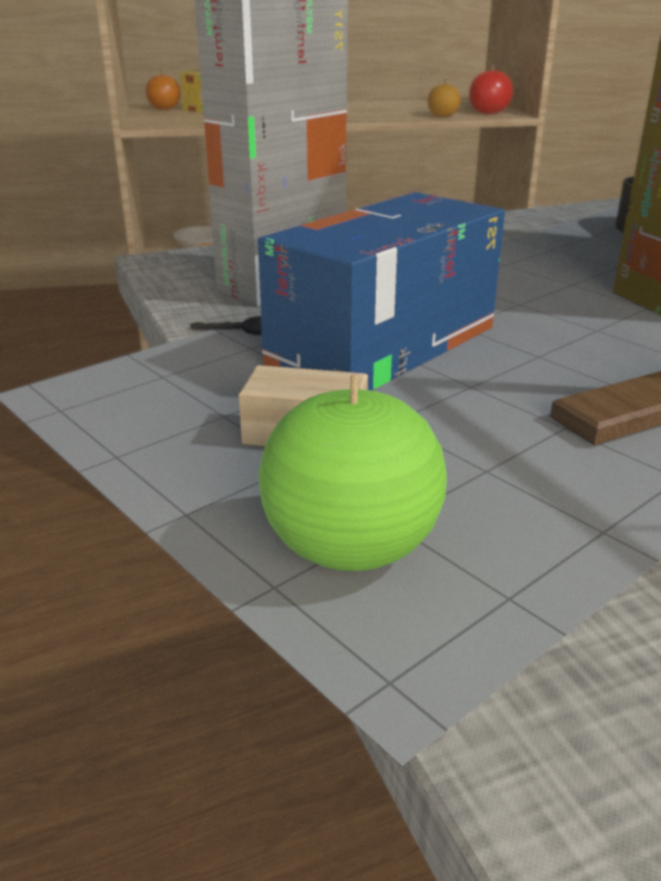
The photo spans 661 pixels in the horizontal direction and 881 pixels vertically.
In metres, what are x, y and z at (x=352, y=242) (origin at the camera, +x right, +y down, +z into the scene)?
(0.011, -0.097, 0.388)

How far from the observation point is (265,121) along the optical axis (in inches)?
18.19

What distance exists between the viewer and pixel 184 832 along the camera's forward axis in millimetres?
1182

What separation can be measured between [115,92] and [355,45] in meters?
1.894

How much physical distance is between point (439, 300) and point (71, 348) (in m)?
2.474

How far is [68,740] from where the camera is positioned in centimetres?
132.4

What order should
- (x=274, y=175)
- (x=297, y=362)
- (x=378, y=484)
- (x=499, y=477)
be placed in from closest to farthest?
(x=378, y=484)
(x=499, y=477)
(x=297, y=362)
(x=274, y=175)

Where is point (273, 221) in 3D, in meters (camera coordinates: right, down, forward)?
(-0.035, -0.136, 0.494)

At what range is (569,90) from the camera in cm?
318.4

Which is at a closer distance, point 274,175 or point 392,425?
point 392,425

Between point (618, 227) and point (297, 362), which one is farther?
point (618, 227)

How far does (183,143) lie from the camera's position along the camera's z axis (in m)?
3.042

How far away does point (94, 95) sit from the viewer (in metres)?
2.909

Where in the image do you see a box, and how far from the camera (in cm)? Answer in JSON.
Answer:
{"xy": [379, 286], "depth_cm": 38.1}

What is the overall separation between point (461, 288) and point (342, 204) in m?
0.140

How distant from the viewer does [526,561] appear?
0.948 ft

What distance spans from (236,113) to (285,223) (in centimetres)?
7.3

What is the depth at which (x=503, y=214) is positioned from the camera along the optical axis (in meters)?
0.442
